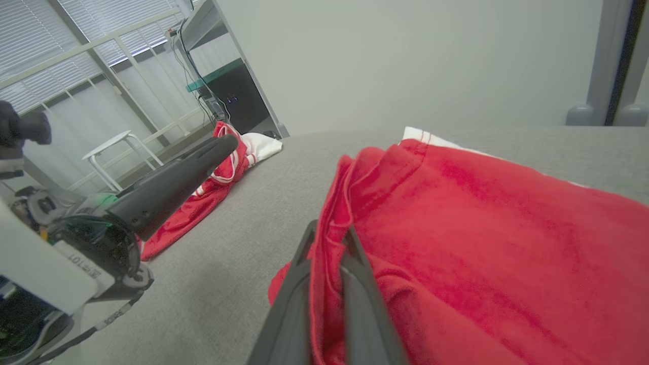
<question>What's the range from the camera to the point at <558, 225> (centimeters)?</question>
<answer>About 12.8 cm from the camera.</answer>
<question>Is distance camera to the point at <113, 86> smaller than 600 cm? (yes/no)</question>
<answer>Yes</answer>
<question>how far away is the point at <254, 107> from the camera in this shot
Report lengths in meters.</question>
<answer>2.151 m or so.</answer>
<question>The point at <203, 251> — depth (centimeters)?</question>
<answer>About 30.0 cm.</answer>
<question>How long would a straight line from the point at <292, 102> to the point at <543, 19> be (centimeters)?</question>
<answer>75.1 cm</answer>
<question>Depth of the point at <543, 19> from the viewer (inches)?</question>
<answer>It's roughly 15.8 in from the lens.</answer>
